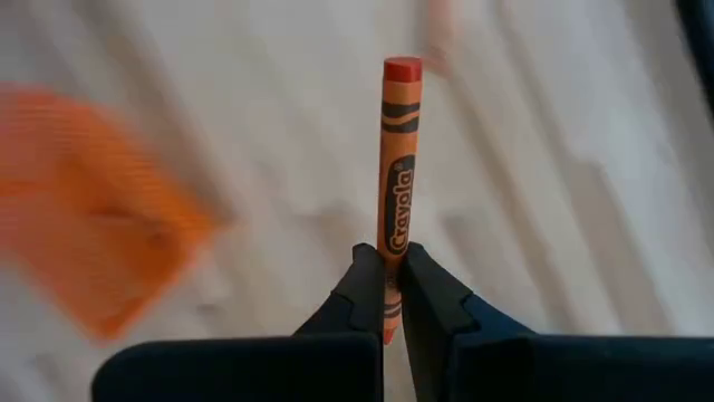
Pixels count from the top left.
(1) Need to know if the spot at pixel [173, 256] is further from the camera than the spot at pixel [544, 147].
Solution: yes
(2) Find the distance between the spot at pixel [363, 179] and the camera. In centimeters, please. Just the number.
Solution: 26.3
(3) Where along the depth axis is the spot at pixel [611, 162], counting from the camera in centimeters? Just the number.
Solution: 24.0
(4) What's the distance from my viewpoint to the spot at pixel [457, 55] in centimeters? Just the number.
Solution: 23.5
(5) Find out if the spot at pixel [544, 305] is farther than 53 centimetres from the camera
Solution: no
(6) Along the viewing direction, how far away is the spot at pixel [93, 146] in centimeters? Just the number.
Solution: 23.6
